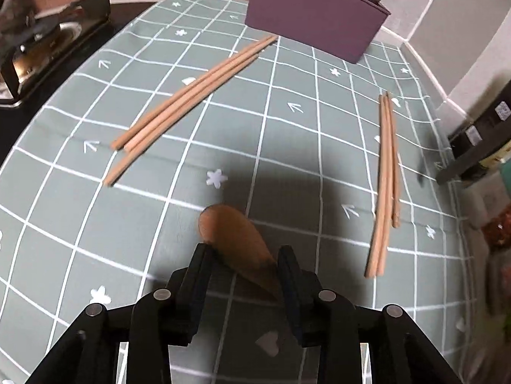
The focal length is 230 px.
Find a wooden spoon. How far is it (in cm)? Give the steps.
Pixel: (224, 227)
Endpoints: (229, 266), (261, 236)
Span in pixels = sqrt((261 - 229)^2 + (266 - 236)^2) = 44 px
Physical span ≈ 2.3 cm
Depth = focal length * physical span / span in pixels = 230 * 2.3 / 44 = 12.0 cm
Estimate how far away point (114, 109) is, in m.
0.164
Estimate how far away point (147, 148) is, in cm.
15.3
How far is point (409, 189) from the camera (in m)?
0.184
